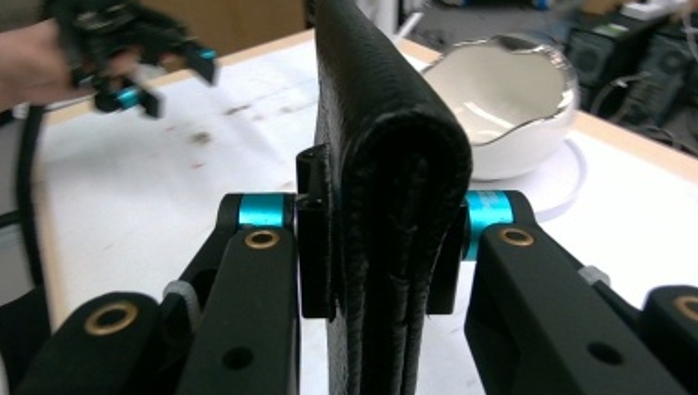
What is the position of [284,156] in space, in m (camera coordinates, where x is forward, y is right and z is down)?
(0.433, -0.071, -0.045)

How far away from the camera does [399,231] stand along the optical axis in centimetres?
6.6

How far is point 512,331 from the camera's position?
0.215ft

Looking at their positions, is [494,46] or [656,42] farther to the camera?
[656,42]

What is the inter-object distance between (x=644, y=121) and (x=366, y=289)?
1.836 metres

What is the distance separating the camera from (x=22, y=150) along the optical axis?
41.5 cm

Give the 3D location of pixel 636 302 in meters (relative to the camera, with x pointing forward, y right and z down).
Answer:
(0.284, 0.201, 0.074)

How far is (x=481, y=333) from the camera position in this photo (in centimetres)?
7.9

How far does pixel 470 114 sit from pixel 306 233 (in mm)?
323

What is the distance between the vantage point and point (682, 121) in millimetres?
1557

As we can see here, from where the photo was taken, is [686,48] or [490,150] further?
[686,48]

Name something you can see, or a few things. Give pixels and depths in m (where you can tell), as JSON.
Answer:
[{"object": "folded case", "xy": [377, 90]}, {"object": "bowl", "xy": [505, 97], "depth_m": 0.360}]

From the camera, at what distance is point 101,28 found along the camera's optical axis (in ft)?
1.066

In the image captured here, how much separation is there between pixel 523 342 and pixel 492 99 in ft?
1.125

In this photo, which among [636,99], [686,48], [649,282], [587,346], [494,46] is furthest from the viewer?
[636,99]

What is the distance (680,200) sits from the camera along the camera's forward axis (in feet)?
1.167

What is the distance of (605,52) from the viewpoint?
4.355 feet

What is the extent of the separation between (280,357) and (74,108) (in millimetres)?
633
